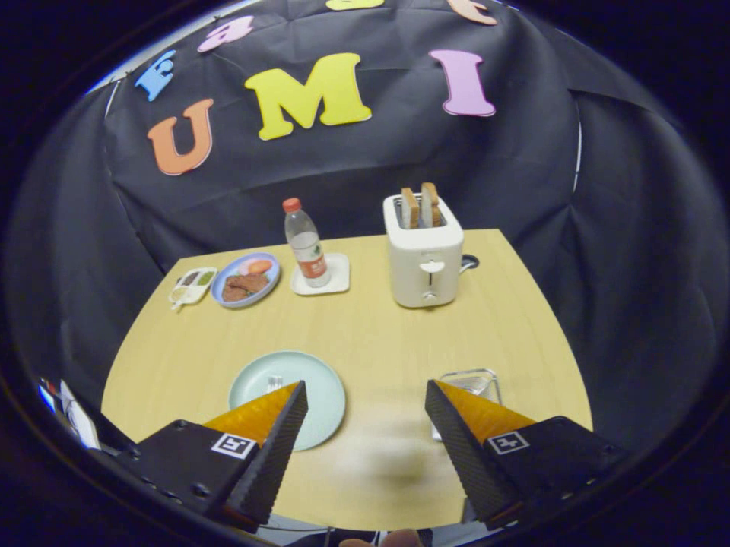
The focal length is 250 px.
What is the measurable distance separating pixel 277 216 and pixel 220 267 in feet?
0.884

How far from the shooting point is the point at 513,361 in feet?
1.079

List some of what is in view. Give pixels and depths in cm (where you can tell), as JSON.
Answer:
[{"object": "small sauce tray", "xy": [192, 285], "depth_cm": 59.6}, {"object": "water bottle", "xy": [306, 242]}, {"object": "white toaster", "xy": [424, 262], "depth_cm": 38.2}, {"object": "wire cutlery holder", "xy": [471, 377]}, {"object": "pale green plate", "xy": [315, 384], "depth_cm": 34.8}, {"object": "fork", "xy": [273, 382], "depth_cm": 35.5}]

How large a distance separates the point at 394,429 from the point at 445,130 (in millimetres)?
814

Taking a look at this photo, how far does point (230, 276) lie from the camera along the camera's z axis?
582 millimetres

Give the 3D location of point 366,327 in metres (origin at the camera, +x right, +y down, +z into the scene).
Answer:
(0.002, 0.114, 0.445)

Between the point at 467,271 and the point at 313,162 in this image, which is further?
the point at 313,162

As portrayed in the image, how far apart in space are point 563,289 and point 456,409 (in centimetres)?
94.8

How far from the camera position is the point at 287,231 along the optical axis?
0.446m

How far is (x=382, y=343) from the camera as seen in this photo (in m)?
0.410

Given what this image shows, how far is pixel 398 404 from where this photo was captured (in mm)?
312

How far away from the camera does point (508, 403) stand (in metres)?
0.270

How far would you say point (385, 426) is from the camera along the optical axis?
0.931ft

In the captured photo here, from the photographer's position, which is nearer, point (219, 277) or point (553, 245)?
point (219, 277)

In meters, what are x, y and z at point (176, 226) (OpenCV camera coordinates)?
(-0.769, -0.226, 0.754)

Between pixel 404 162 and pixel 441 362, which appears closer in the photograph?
pixel 441 362

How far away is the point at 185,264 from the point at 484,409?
0.996 m

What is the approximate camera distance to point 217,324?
48.8cm
